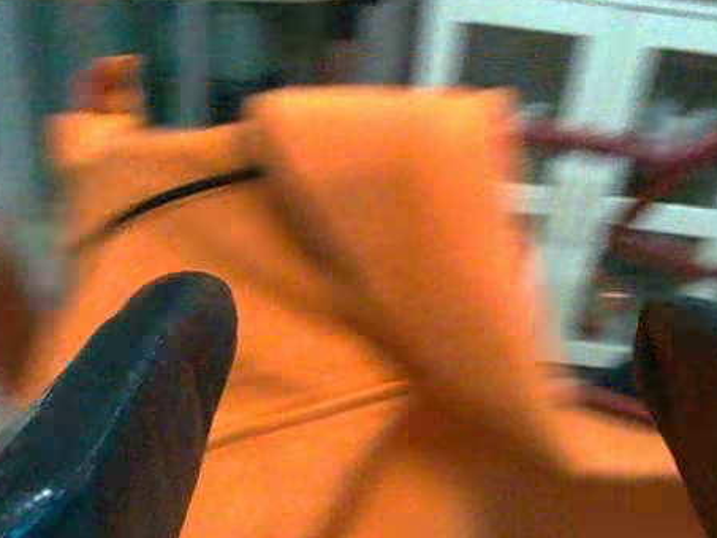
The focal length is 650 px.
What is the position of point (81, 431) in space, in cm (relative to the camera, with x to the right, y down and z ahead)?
(-2.6, 1.5, 6.2)

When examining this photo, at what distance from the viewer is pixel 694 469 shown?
0.09 m

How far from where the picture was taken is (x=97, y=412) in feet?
0.21

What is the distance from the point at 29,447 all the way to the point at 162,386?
0.59 inches

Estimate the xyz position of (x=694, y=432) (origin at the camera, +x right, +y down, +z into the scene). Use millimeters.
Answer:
(45, 22, 85)

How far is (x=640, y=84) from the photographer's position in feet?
3.54

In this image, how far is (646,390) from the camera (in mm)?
101

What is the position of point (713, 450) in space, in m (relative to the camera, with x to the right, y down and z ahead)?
(0.045, 0.023, 0.080)

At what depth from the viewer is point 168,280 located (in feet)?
0.31

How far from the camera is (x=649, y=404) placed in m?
0.10

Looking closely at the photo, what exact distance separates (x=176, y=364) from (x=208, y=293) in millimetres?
17

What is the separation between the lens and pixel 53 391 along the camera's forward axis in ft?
0.23

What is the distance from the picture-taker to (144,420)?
0.227 ft

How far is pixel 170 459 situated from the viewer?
7.7 centimetres
